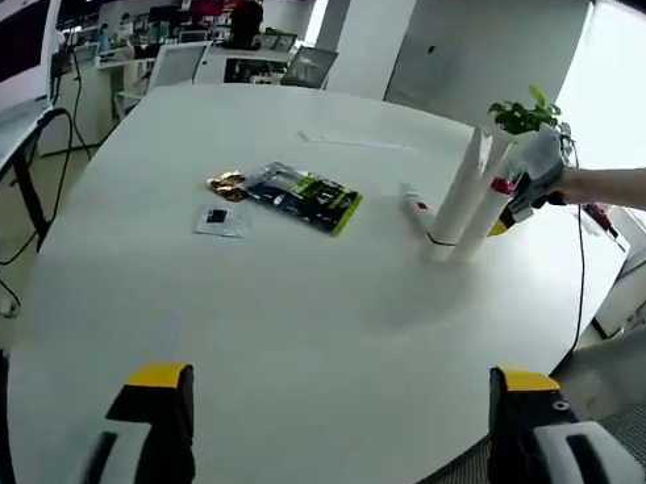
Which is at a greater distance from the camera, the point at (238, 311) or the point at (148, 96)?
1. the point at (238, 311)
2. the point at (148, 96)
2.
How much distance separates the camera from the point at (387, 212)?
1. 236 mm
2. 686 mm
3. 138 mm
4. 402 mm
4.
Identify the one closer to the camera: the point at (234, 209) or the point at (484, 150).
1. the point at (234, 209)
2. the point at (484, 150)
2.
Does the point at (196, 163) fall at a range of less than 200 mm from the camera?
1. No
2. Yes
1.
